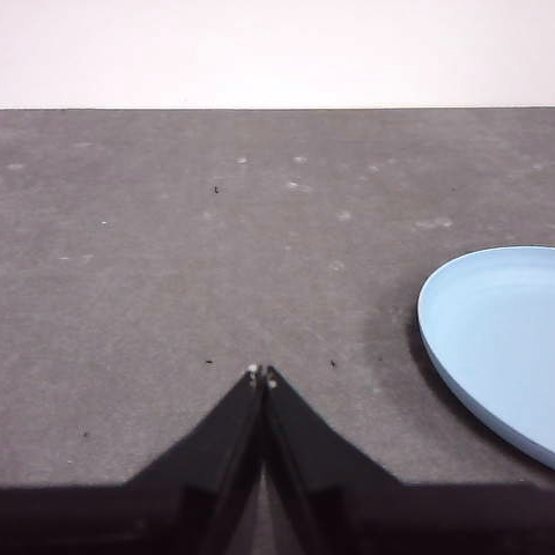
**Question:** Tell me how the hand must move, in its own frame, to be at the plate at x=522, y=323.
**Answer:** The gripper should go 6.6 in to the right, 3.0 in down and 7.7 in forward.

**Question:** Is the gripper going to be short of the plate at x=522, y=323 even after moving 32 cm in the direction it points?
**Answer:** no

